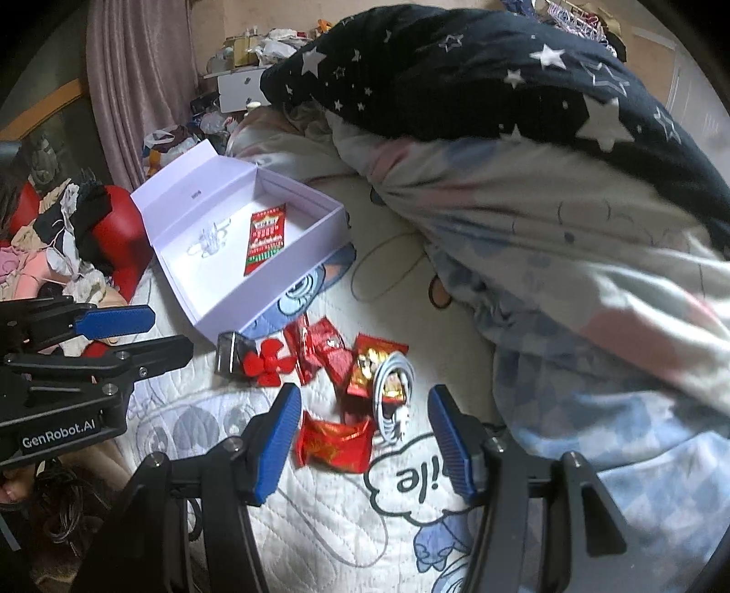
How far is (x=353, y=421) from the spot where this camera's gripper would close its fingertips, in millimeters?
126

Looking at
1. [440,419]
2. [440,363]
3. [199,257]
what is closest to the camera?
[440,419]

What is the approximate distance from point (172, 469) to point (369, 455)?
0.619 feet

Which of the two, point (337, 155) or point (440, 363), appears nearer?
point (440, 363)

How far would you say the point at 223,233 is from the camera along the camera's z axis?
0.385 meters

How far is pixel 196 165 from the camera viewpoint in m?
0.470

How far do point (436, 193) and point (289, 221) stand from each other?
0.210 m

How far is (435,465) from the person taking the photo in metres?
0.212

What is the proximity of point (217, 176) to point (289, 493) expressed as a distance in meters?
0.484

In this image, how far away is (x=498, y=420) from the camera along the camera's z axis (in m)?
0.225

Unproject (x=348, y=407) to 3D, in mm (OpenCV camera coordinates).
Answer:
(-13, 91, 246)

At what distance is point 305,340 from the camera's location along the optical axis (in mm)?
281

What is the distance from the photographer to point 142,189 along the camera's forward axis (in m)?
0.403

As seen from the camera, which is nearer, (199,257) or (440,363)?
(440,363)

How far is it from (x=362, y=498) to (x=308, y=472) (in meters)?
0.053

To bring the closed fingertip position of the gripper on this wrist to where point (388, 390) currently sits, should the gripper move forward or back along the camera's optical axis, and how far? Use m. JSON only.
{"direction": "forward", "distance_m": 0.100}

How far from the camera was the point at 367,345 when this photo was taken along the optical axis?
0.844ft

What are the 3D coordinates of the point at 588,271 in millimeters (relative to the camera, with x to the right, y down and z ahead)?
(169, -27, 158)

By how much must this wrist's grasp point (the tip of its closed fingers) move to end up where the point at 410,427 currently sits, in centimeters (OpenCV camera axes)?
(4.2, 7.0, 10.3)

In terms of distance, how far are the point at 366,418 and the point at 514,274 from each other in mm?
182

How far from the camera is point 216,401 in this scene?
0.260 m

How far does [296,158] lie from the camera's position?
425 millimetres

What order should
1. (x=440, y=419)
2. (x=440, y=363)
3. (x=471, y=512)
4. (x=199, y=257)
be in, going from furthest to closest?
(x=199, y=257) → (x=440, y=363) → (x=471, y=512) → (x=440, y=419)

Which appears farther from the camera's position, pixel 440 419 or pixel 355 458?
pixel 355 458

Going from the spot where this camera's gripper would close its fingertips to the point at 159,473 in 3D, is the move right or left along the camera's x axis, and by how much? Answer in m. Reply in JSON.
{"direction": "left", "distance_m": 0.061}

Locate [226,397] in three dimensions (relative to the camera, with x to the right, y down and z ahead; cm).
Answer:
(-14.5, 9.5, 26.3)

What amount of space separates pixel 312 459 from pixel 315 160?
43.4 centimetres
